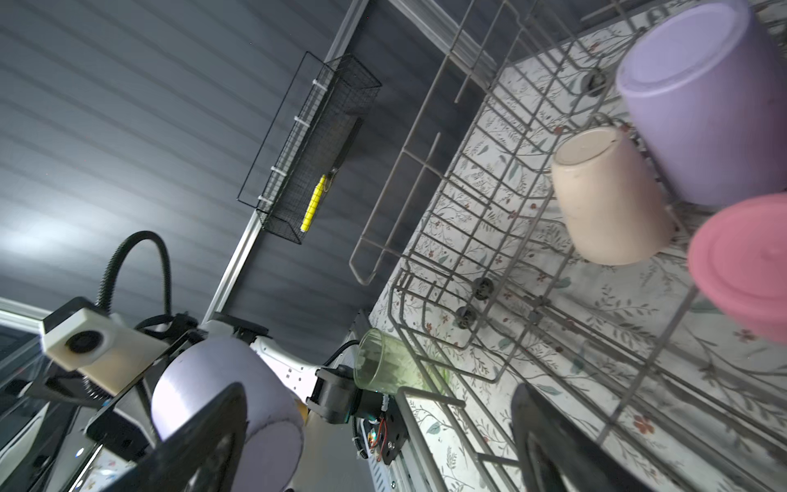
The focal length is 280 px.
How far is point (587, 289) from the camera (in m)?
0.326
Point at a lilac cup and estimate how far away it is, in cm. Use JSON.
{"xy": [703, 72], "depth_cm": 15.8}
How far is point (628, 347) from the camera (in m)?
0.273
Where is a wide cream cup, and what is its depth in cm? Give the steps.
Location: (619, 224)
Endpoints: (585, 131), (633, 263)
Apparent size = √((633 - 585)² + (263 - 131)²) = 140 px
Actual size ≈ 12.0 cm
Distance = focal length · actual size / apparent size = 280 · 12.0 / 140 = 24.0 cm
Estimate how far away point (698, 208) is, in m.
0.269
